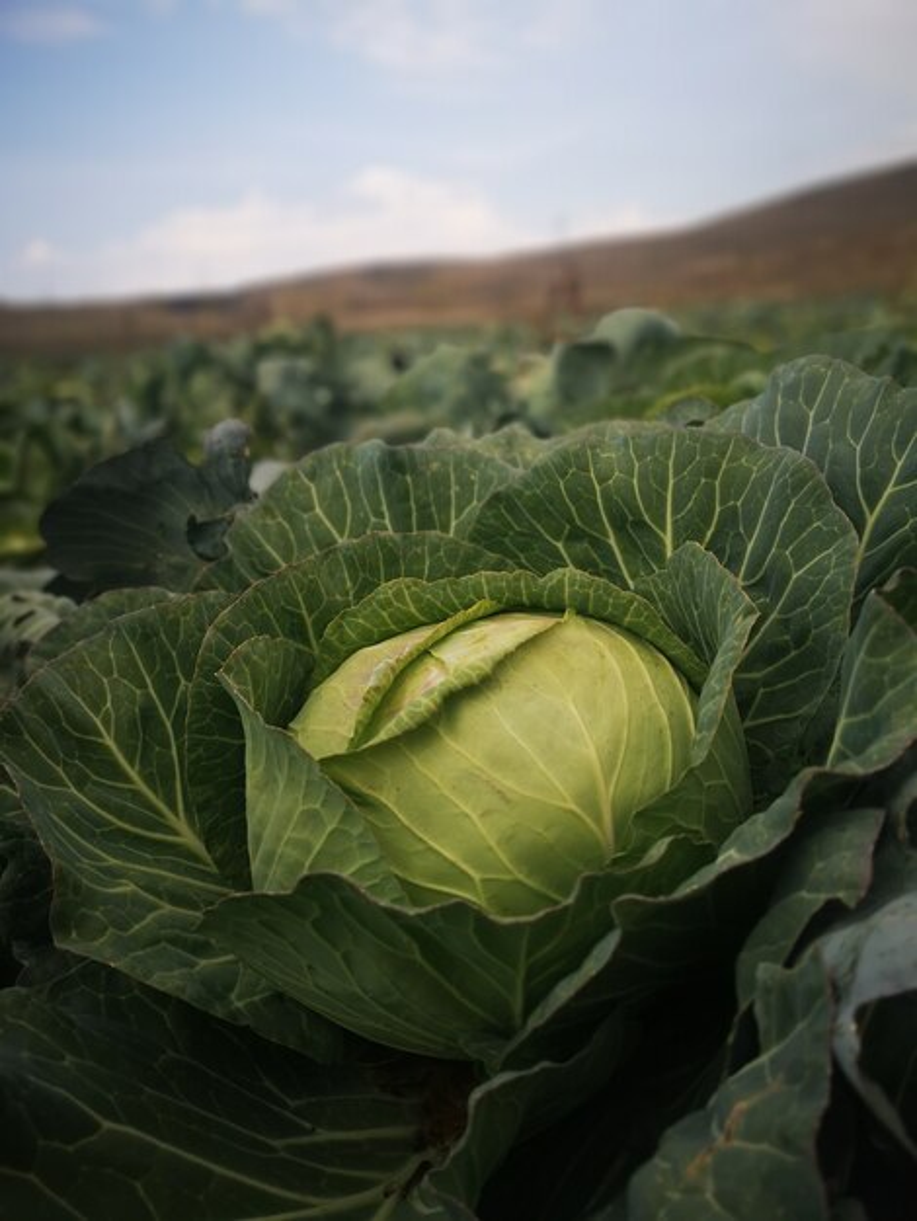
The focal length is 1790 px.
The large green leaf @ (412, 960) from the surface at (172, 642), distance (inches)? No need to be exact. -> Straight line: 9in.
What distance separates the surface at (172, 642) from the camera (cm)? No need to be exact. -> The camera is 88cm from the surface at (172, 642).
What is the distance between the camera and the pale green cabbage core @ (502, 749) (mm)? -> 778mm, roughly.
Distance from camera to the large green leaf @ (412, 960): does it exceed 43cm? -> yes
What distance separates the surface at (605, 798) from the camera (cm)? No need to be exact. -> Roughly 77cm.
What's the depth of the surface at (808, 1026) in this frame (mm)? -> It's 656mm away.
